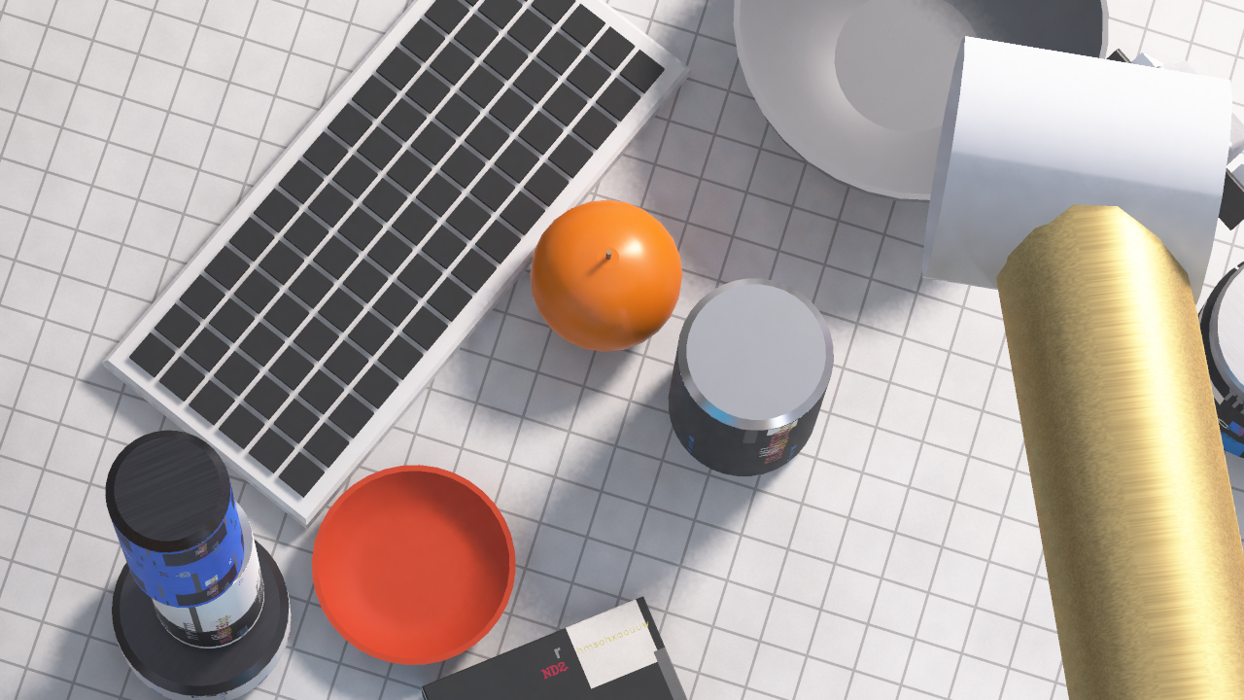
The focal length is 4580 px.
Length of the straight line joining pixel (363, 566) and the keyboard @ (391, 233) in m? ~0.17 m
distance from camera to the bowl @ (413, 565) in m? Somewhere near 2.24 m.
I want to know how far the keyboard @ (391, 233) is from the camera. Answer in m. I'd estimate 2.27 m.
